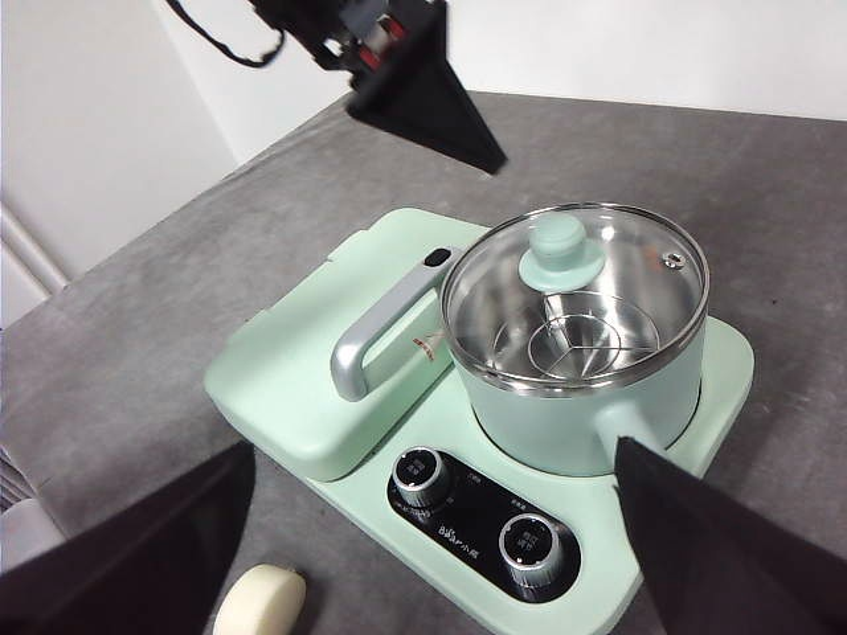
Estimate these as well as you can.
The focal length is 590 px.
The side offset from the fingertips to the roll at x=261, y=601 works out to 11 centimeters to the left.
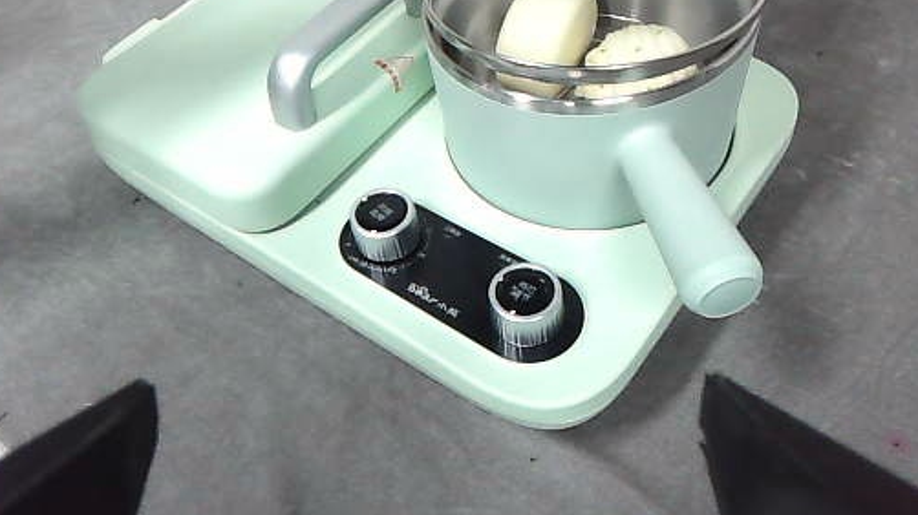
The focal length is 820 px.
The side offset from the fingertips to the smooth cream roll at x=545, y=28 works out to 6 centimeters to the right.
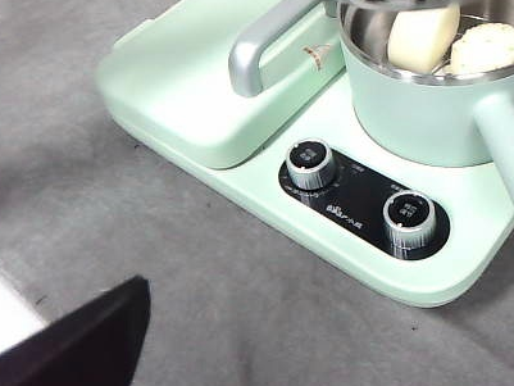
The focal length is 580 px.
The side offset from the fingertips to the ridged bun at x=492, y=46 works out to 10 centimeters to the right.
